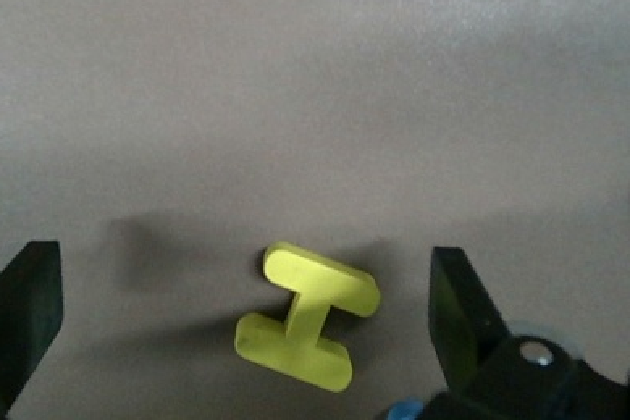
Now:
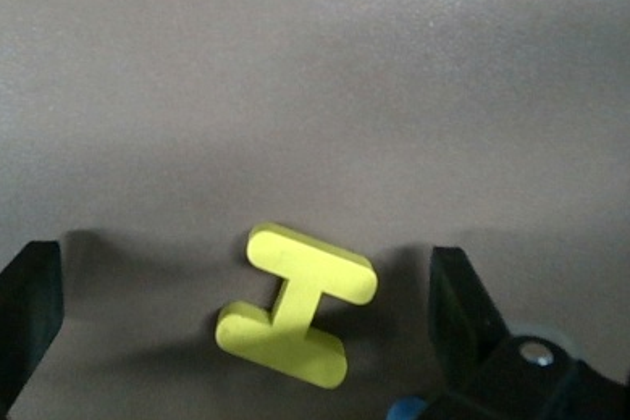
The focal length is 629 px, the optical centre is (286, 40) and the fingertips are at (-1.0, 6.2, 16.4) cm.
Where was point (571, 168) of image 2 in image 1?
[552, 194]
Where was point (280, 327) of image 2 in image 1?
[292, 336]
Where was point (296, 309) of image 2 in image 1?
[307, 321]
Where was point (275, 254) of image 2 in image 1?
[289, 271]
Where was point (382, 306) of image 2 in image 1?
[380, 313]
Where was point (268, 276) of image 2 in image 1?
[281, 290]
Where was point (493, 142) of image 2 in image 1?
[484, 171]
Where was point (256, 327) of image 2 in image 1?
[271, 336]
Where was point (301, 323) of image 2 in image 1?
[312, 334]
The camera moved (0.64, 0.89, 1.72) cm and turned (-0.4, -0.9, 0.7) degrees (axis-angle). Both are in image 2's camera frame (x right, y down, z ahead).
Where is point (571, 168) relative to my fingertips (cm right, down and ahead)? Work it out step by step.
Match in image 1: (552, 194)
Lens distortion: small
Corrected for the turn = (552, 194) rotated by (0.4, 0.9, -0.7) degrees = (565, 187)
Parallax in y = 187 − 168 = 19 px
Pixels from centre = 187 − 40 = 147 px
Depth = (focal length × move down − pixels from centre × move ahead) ÷ parallax = (629 × 0.89 − 147 × 1.72) ÷ 19 = (559.81 − 252.84) ÷ 19 = 306.97 ÷ 19 = 16.2 cm
Right of the camera = (x − centre x) × depth ÷ focal length = (571 − 286) × 16.2 ÷ 629 = 7.3 cm
Down from the camera = (y − centre y) × depth ÷ focal length = (168 − 40) × 16.2 ÷ 629 = 3.3 cm
Offset = (right, down, depth) − fingertips = (7.3, 3.3, 16.2) − (-1.0, 6.2, 16.4) = (8.3, -2.9, -0.2) cm
Would the fingertips close on that exact spot? no
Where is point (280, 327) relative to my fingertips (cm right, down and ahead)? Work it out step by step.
Match in image 1: (292, 336)
Lens distortion: small
Corrected for the turn = (292, 336) rotated by (0.4, 0.9, -0.7) degrees = (305, 331)
Parallax in x = 305 − 280 = 25 px
Pixels from centre = 305 − 286 = 19 px
Depth = (focal length × move right − pixels from centre × move ahead) ÷ parallax = (629 × 0.64 − 19 × 1.72) ÷ 25 = (402.56 − 32.68) ÷ 25 = 369.88 ÷ 25 = 14.8 cm
Right of the camera = (x − centre x) × depth ÷ focal length = (280 − 286) × 14.8 ÷ 629 = -0.1 cm
Down from the camera = (y − centre y) × depth ÷ focal length = (327 − 40) × 14.8 ÷ 629 = 6.8 cm
Offset = (right, down, depth) − fingertips = (-0.1, 6.8, 14.8) − (-1.0, 6.2, 16.4) = (0.9, 0.6, -1.6) cm
Would the fingertips close on that exact spot? yes
